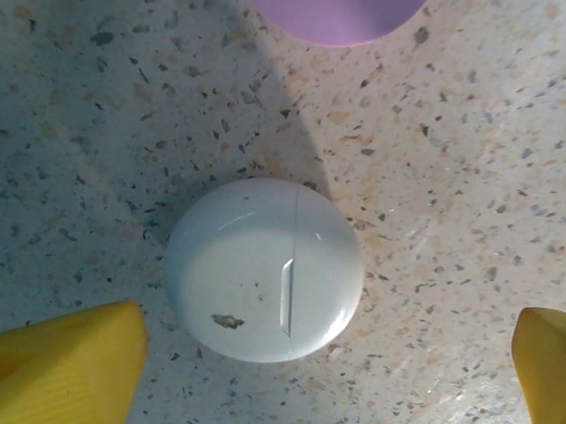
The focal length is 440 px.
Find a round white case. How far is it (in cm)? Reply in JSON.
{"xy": [265, 270], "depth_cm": 9.8}
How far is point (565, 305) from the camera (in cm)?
12.9
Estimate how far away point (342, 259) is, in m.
0.101
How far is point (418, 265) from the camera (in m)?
0.123
